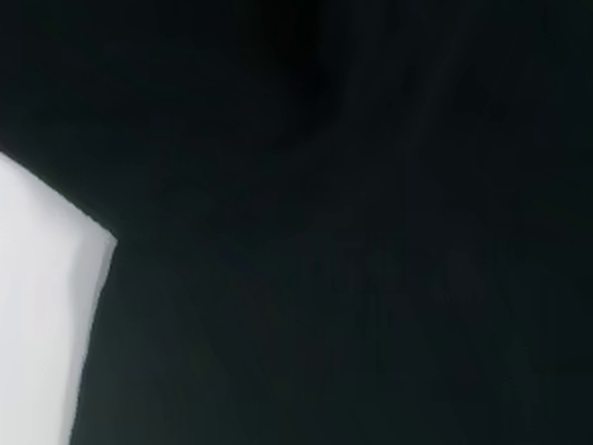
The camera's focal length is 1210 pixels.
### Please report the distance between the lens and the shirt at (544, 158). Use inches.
About 10 inches

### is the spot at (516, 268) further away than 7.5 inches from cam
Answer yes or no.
Yes

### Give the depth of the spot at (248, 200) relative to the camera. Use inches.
About 9 inches

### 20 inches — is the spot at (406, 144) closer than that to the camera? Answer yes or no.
Yes

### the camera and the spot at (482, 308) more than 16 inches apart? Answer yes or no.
No

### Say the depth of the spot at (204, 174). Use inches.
About 9 inches

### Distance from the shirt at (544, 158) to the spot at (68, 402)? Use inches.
About 4 inches

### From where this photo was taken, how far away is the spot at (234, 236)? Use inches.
About 10 inches

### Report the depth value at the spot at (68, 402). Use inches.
About 10 inches

